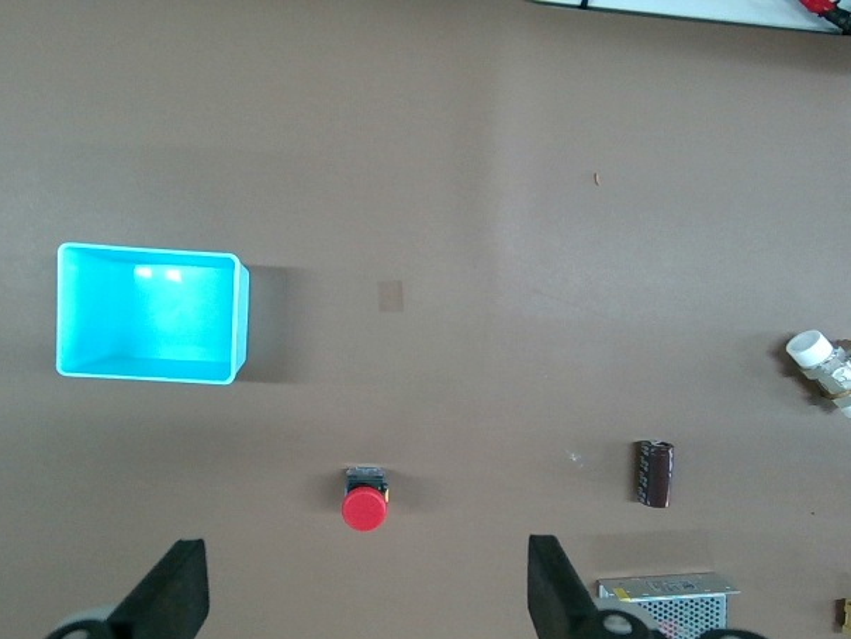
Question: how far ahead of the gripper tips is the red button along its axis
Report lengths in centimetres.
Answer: ~29.2 centimetres

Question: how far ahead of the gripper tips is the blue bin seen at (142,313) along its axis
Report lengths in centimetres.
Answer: ~35.1 centimetres

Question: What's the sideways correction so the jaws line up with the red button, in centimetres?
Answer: Left by 2.4 centimetres

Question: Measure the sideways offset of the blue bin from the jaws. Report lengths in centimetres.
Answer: Left by 23.6 centimetres

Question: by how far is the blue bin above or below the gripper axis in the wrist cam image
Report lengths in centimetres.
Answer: Up by 6.0 centimetres

